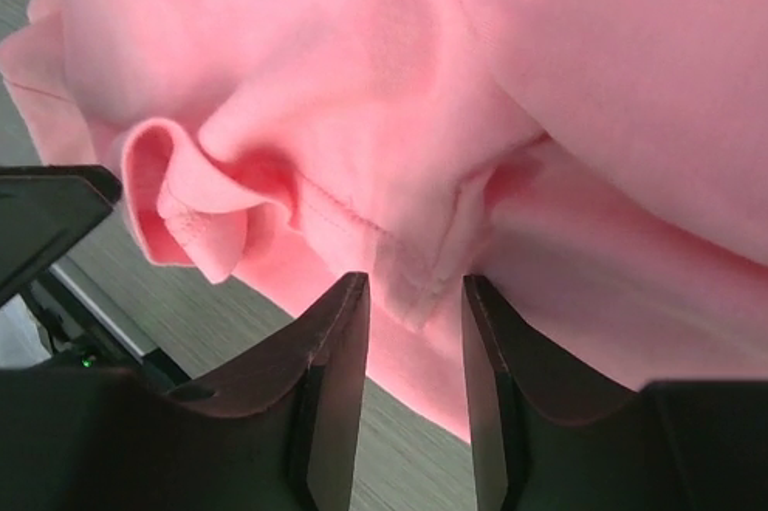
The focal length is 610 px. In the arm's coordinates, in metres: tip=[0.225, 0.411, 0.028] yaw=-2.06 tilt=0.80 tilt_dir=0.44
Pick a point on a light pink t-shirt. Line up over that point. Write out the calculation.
Light pink t-shirt: pixel (604, 79)
Where the gripper would land: (413, 289)
Offset right in the picture: about 0.040 m
Offset up in the picture: about 0.056 m
Picture right, in the arm's axes = (cos(yaw), sin(yaw)) = (cos(-2.06), sin(-2.06)) = (-0.470, -0.883)
Picture up, in the arm's axes = (-sin(yaw), cos(yaw)) = (0.883, -0.470)
Move = offset right * picture right + offset up * picture up = 0.040 * (-0.470, -0.883) + 0.056 * (0.883, -0.470) = (0.031, -0.062) m
Target = tip + move = (0.225, 0.411) + (0.031, -0.062) = (0.256, 0.349) m
Distance to move = sqrt(0.031^2 + (-0.062)^2) = 0.069 m
Lined up before moving (within 0.02 m)? 0.069 >= 0.02, so no
